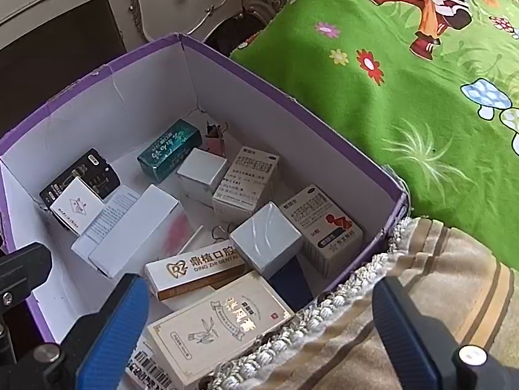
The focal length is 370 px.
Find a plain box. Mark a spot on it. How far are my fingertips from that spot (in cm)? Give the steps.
Where the fingertips would meet: pixel (264, 281), depth ≈ 12.9 cm
Plain box: pixel (267, 241), depth ≈ 28.1 cm
Ahead = object depth − fingertip depth = 28.1 − 12.9 = 15.2 cm
Right of the fingertips ≈ 0.3 cm
Down from the fingertips ≈ 1.1 cm
Straight-line distance = √(ahead² + right² + down²) = √(15.2² + 0.3² + 1.1²) = 15.2 cm
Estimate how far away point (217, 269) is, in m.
0.297
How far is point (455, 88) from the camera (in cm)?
29.4
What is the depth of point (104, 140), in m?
0.402
